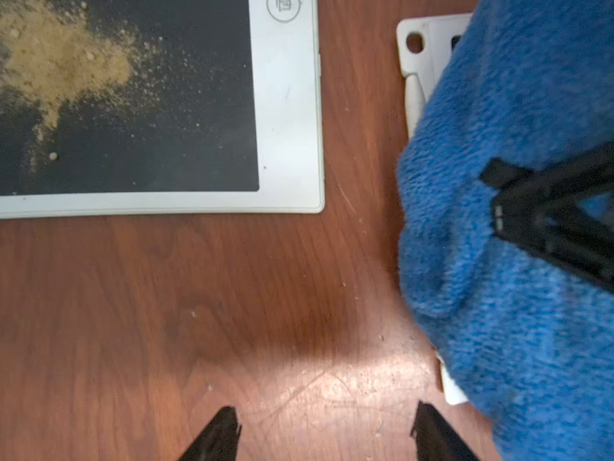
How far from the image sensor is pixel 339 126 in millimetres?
131

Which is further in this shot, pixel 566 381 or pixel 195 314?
pixel 195 314

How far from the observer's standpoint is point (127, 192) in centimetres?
13.3

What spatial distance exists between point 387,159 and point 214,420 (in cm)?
11.2

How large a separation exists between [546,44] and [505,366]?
0.084m

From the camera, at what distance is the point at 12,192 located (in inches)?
5.32

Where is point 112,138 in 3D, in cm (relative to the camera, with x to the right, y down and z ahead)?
(-8.1, -3.6, 13.4)

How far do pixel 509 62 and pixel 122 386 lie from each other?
0.184 metres

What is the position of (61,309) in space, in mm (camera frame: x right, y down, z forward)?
(-108, 33, 136)

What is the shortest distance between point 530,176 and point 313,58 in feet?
0.312

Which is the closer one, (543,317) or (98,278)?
(543,317)

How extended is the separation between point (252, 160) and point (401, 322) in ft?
0.311

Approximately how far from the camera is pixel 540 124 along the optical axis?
7.4 cm

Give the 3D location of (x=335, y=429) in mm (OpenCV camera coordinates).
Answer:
(14, 88, 133)

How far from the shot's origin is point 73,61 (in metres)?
0.134

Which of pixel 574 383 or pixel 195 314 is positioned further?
pixel 195 314

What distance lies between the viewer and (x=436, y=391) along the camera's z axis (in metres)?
0.131

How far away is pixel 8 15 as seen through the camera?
13.4cm

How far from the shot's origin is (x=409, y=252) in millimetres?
110

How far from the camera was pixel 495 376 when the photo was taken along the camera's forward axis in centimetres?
8.7
